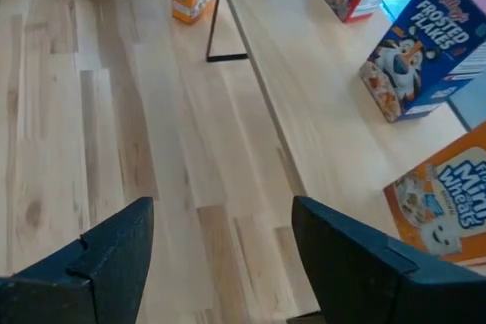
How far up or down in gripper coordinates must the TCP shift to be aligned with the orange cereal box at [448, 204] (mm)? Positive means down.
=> +55
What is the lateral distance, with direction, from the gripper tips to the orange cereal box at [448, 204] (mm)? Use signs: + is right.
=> +164
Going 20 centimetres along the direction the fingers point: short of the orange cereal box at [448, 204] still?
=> No
